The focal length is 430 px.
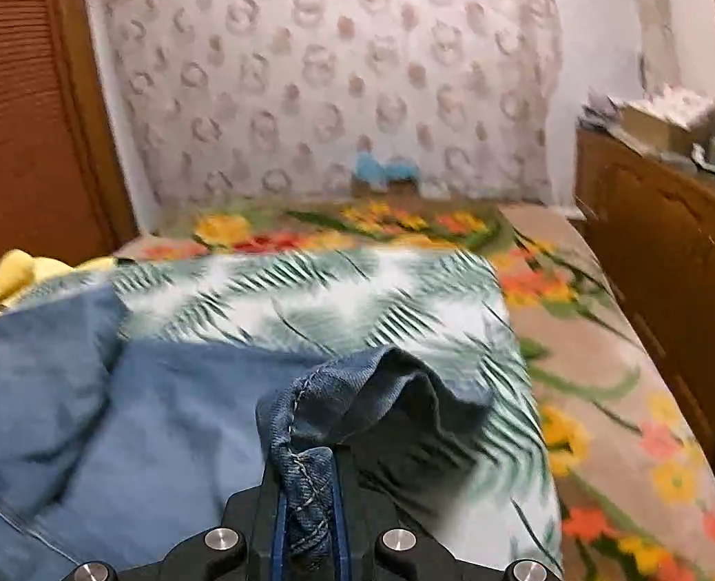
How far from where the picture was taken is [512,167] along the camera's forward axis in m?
2.05

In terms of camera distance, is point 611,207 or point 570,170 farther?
point 570,170

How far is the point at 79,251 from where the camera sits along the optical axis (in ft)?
3.98

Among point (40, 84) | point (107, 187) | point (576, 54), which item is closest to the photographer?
point (40, 84)

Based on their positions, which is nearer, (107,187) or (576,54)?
(107,187)

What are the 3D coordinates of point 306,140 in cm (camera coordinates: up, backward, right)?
(74.6, -209.2, -23.5)

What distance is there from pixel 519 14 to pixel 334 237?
4.806ft

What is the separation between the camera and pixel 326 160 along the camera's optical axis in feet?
7.01

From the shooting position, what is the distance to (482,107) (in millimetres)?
1946

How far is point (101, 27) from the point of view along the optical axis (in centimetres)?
175.0

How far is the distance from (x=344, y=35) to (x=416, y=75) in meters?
0.38

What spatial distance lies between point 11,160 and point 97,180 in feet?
1.32

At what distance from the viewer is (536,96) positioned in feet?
6.18

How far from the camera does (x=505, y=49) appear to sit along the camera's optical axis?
179.5cm

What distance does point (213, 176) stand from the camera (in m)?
2.18

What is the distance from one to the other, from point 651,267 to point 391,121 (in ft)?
4.33

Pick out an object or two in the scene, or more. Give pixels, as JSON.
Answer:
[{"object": "pants", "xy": [144, 431]}, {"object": "leaf cover", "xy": [311, 299]}]

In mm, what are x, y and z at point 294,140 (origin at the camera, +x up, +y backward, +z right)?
(749, -2091, -292)
